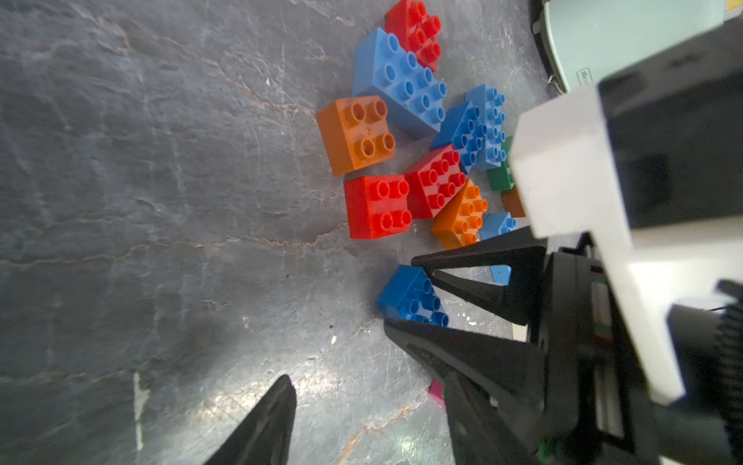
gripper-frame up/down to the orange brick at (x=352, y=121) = Up by 77 millimetres
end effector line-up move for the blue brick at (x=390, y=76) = Right by 13 millimetres, up by 97 millimetres
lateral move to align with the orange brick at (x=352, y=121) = Left by 8 millimetres
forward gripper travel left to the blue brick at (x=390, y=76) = 105 millimetres
